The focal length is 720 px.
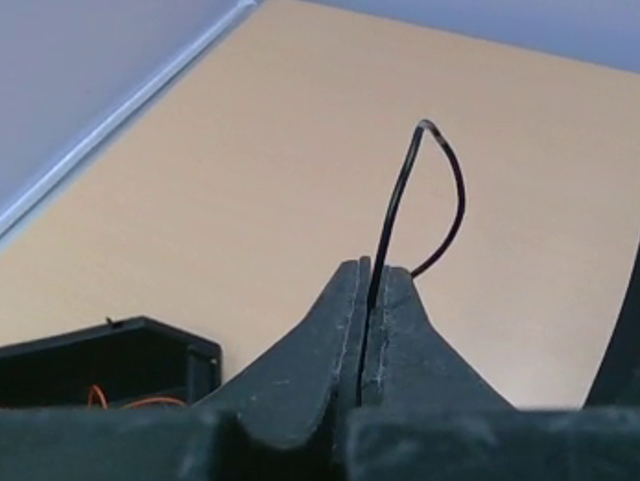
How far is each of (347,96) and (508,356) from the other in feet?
1.112

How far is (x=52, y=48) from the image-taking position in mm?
682

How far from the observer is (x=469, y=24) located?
81.9cm

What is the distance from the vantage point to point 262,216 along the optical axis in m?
0.643

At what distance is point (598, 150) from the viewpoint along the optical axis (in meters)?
0.644

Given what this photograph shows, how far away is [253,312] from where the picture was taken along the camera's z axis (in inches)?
22.70

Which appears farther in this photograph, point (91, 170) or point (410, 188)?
point (91, 170)

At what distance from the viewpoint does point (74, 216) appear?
674 millimetres

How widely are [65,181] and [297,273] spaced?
0.267 meters

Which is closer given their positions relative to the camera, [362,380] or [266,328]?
[362,380]

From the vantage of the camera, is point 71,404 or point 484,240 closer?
point 71,404

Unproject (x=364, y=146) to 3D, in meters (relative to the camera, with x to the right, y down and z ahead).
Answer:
(0.043, -0.090, 0.688)

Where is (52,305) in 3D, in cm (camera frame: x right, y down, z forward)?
(-21.3, 5.1, 61.0)

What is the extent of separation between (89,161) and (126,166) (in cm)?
4.7

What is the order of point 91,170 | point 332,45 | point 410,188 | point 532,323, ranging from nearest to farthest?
point 532,323, point 410,188, point 91,170, point 332,45

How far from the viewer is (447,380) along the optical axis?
0.085 meters

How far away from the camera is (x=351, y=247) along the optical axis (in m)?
0.607

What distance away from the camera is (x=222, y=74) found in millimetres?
791

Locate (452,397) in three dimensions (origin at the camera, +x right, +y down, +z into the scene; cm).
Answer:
(1.5, 1.7, 7.9)

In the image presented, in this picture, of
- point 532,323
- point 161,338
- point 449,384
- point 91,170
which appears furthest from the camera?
point 91,170

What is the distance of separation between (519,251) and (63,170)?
43.9 centimetres

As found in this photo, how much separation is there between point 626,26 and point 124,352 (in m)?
0.584

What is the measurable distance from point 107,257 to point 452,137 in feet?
1.077
